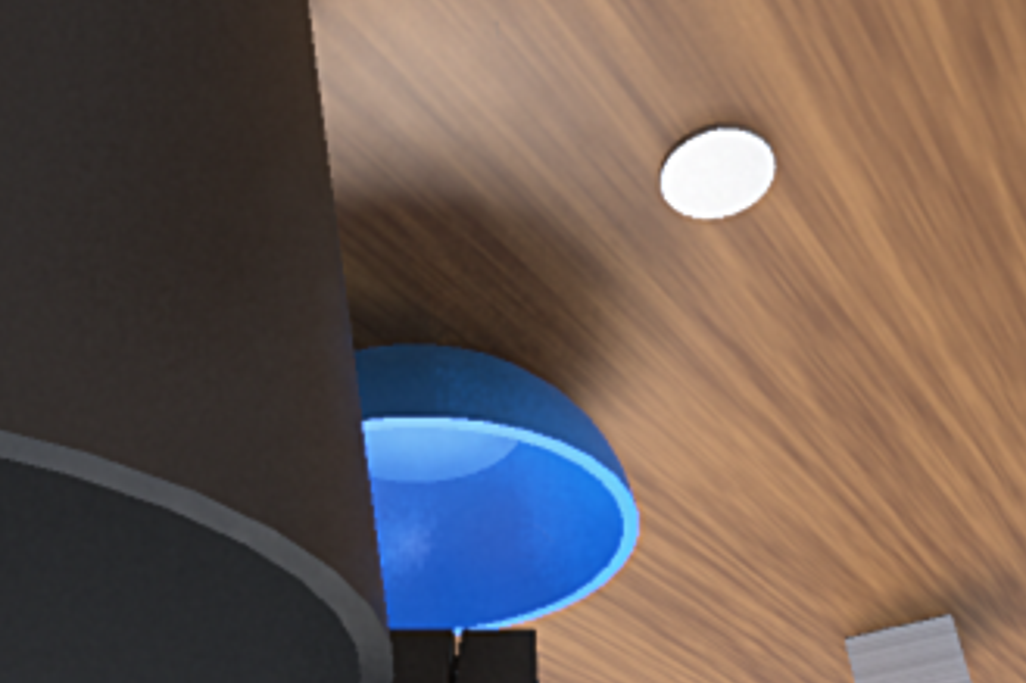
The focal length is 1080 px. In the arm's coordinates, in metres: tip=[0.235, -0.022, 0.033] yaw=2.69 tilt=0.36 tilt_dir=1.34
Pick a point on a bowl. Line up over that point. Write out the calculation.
Bowl: at (484, 494)
Spot straight below the gripper: (447, 207)
Offset right in the image ≈ 0.000 m
Offset up in the image ≈ -0.085 m
Image right, in the arm's axes = (cos(yaw), sin(yaw)) = (cos(2.69), sin(2.69)) = (-0.900, 0.436)
Image up, in the arm's axes = (-sin(yaw), cos(yaw)) = (-0.436, -0.900)
Move = offset right * image right + offset up * image up = 0.000 * (-0.900, 0.436) + (-0.085) * (-0.436, -0.900) = (0.037, 0.077) m
Goal = tip + move = (0.235, -0.022) + (0.037, 0.077) = (0.272, 0.055) m
Distance to move = sqrt(0.037^2 + 0.077^2) = 0.085 m
Lined up before the move (within 0.02 m)? 0.085 >= 0.02, so no
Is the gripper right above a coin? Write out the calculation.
Coin: at (715, 169)
Spot straight below the gripper: (447, 207)
Offset right in the image ≈ 0.047 m
Offset up in the image ≈ 0.007 m
Image right, in the arm's axes = (cos(yaw), sin(yaw)) = (cos(2.69), sin(2.69)) = (-0.900, 0.436)
Image up, in the arm's axes = (-sin(yaw), cos(yaw)) = (-0.436, -0.900)
Move = offset right * image right + offset up * image up = 0.047 * (-0.900, 0.436) + 0.007 * (-0.436, -0.900) = (-0.045, 0.014) m
Goal = tip + move = (0.235, -0.022) + (-0.045, 0.014) = (0.190, -0.008) m
Distance to move = sqrt((-0.045)^2 + 0.014^2) = 0.047 m
Lined up (within 0.02 m)? 0.047 >= 0.02, so no
